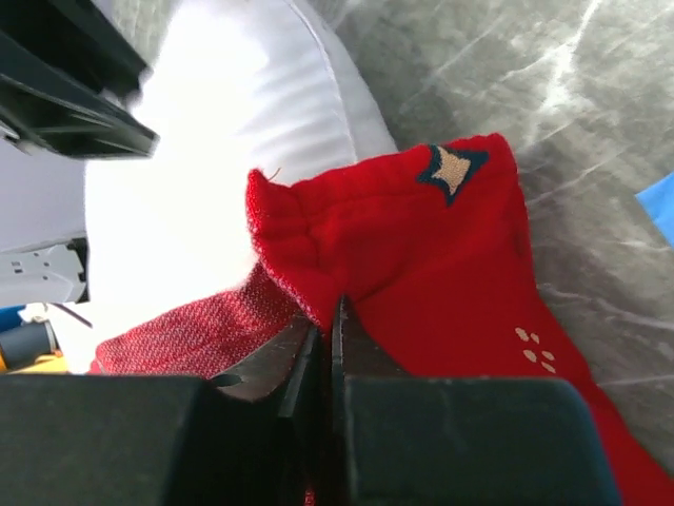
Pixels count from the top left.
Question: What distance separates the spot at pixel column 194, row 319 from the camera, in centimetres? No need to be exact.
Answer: Roughly 15 cm.

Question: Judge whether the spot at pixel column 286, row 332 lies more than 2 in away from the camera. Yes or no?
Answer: yes

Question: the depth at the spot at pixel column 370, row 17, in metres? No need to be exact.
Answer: Around 0.25 m.

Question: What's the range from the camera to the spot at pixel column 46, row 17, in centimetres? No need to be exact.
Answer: The spot at pixel column 46, row 17 sits about 20 cm away.

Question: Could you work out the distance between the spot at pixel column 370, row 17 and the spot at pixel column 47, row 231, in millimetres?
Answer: Around 842 mm.

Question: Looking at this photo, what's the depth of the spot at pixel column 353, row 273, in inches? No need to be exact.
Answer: The camera is 6 in from the spot at pixel column 353, row 273.

